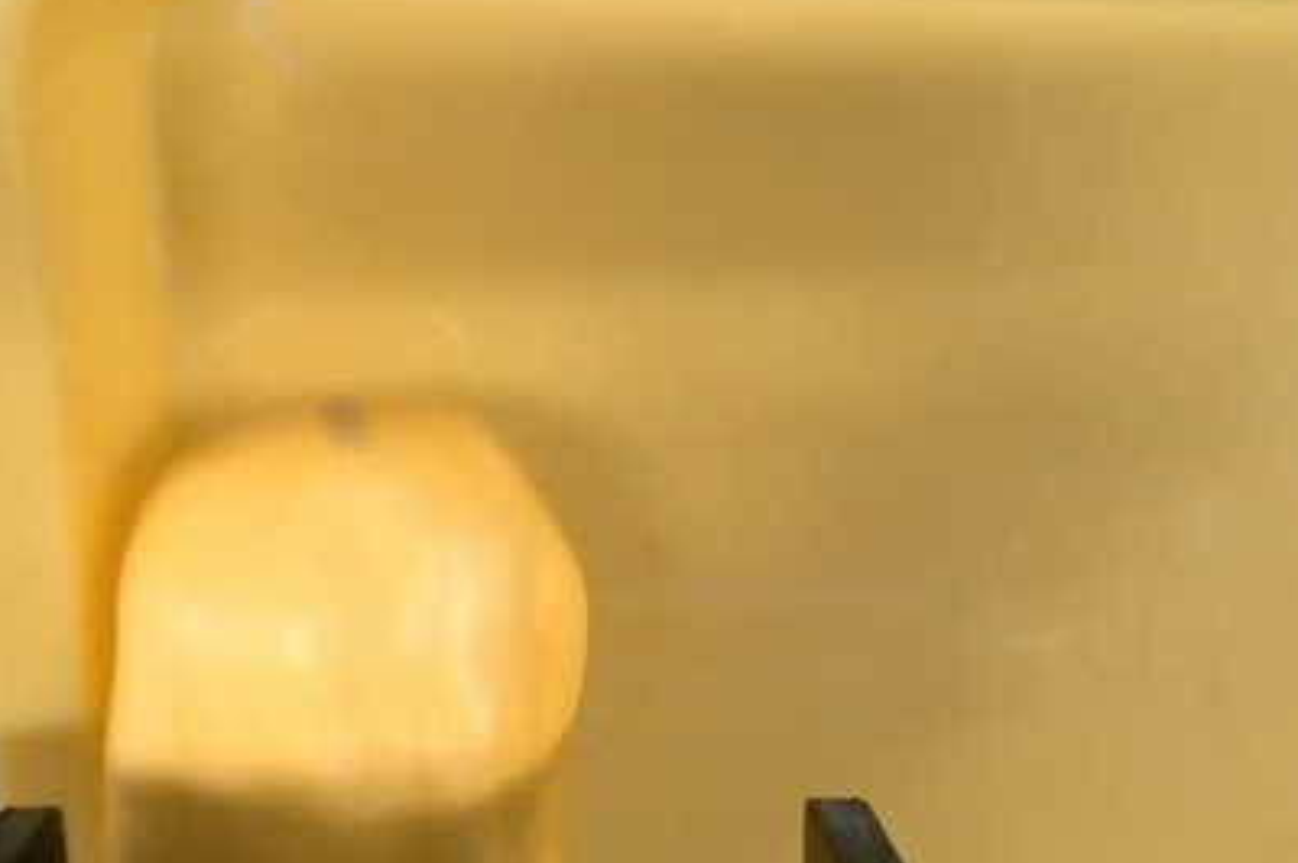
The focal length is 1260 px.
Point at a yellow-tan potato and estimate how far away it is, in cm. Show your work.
Location: (342, 705)
Endpoints: (109, 718), (561, 762)
Apparent span = sqrt((561 - 109)^2 + (762 - 718)^2) = 454 px
Physical span ≈ 5.8 cm
Distance from the camera = focal length * physical span / apparent span = 1260 * 5.8 / 454 = 16.1 cm
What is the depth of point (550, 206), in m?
0.178
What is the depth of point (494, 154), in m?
0.173
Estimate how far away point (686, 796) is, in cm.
22.0
